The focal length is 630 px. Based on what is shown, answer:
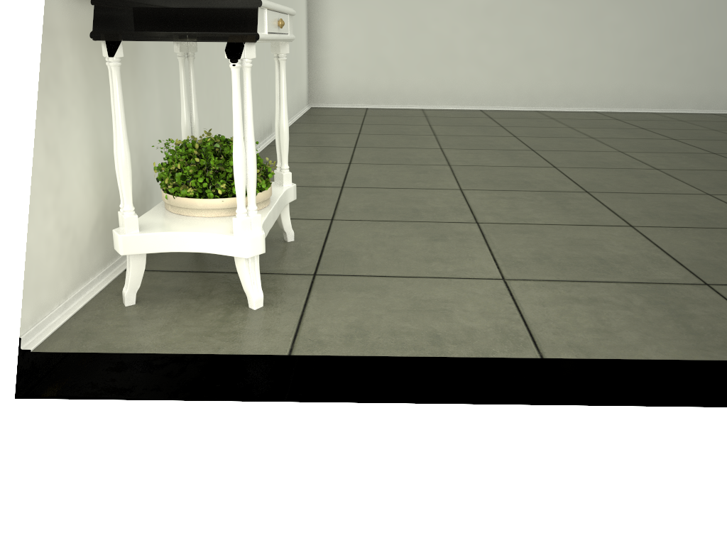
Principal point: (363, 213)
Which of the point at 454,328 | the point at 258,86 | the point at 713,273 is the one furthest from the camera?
the point at 258,86

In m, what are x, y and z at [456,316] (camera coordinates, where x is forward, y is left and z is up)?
(1.67, -0.25, -0.27)

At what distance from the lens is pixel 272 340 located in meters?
1.53

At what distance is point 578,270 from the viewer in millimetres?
2020

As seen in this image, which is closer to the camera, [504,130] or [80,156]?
[80,156]

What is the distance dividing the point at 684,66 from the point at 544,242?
5.23 m

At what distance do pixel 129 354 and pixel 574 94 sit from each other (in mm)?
5944

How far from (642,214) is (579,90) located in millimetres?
4271

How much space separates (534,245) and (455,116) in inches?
157

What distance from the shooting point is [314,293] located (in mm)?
1809

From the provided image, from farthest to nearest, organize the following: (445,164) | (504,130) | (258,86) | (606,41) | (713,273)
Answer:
(606,41), (504,130), (258,86), (445,164), (713,273)

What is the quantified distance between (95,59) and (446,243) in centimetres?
129

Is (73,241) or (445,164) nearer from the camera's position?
(73,241)

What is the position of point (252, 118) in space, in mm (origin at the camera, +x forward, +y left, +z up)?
(1594, 283, 242)

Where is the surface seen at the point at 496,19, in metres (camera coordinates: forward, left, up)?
(6.44, -1.37, 1.99)

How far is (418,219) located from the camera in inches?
101

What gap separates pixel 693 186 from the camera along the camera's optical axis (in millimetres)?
3202

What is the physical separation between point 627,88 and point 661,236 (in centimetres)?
472

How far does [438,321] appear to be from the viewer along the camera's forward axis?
5.37 ft

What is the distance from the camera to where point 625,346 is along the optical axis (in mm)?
1514

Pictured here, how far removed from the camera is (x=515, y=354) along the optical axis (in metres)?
1.47

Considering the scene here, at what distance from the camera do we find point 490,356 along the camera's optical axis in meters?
1.46

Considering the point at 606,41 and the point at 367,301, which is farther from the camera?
the point at 606,41
